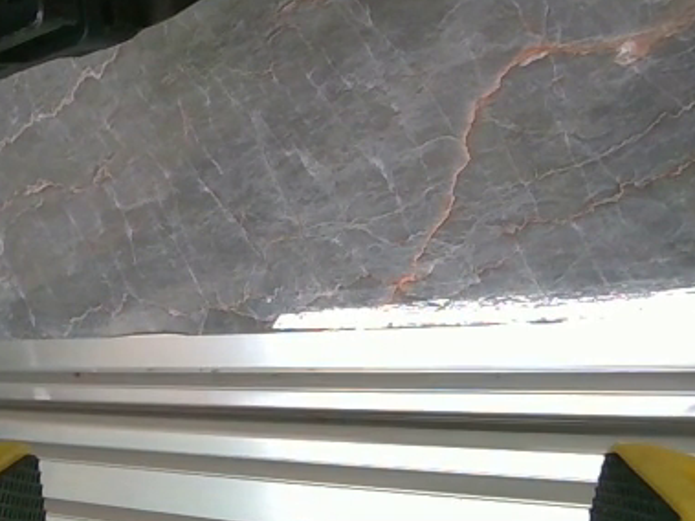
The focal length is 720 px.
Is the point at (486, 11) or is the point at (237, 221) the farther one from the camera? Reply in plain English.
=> The point at (237, 221) is the farther one.
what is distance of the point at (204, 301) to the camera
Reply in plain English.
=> Around 0.274 m.
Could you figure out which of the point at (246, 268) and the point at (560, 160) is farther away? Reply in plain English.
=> The point at (246, 268), I'd say.
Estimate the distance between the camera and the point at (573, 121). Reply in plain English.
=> That's 0.200 m.
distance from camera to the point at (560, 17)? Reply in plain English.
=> Somewhere near 0.194 m.
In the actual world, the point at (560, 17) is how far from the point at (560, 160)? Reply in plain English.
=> 0.040 m or so.
